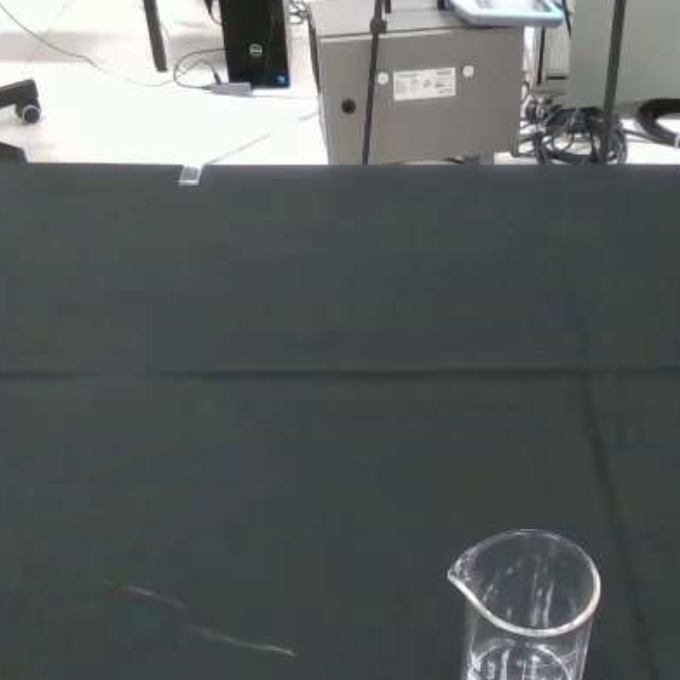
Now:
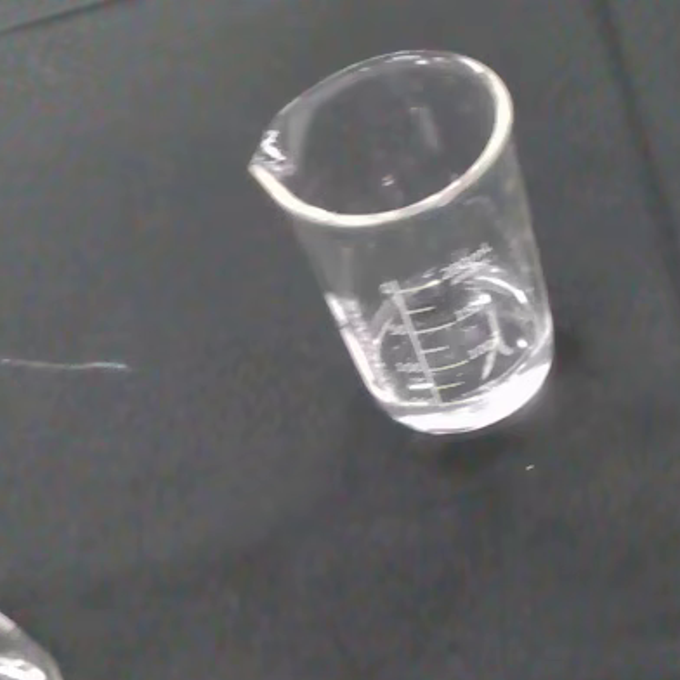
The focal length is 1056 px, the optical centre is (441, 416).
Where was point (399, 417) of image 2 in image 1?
out of view
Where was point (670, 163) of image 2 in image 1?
[645, 589]
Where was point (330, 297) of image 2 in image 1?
[474, 654]
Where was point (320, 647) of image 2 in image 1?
out of view
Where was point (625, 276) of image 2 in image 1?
[619, 659]
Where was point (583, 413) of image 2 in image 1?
out of view
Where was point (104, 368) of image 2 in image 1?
[278, 653]
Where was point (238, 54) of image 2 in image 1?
[359, 438]
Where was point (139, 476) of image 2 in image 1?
out of view
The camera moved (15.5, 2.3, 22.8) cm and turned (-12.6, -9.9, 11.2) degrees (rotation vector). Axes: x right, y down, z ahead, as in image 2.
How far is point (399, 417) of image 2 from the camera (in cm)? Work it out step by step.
In image 1: out of view, so can't triangulate
Depth ~ 34.9 cm
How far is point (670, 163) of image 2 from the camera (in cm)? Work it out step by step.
In image 1: (645, 589)
Lens distortion: small
Corrected for the turn = (645, 589) rotated by (12.6, 9.9, -11.2) degrees = (849, 296)
Disparity in x = 849 - 670 = 179 px
Pixels from centre = 849 - 441 = 408 px
Depth = (focal length * move right - pixels from centre * move ahead) / disparity = (1056 * 15.5 - 408 * 22.8) / 179 = (16368 - 9302.4) / 179 = 7065.6 / 179 = 39.5 cm
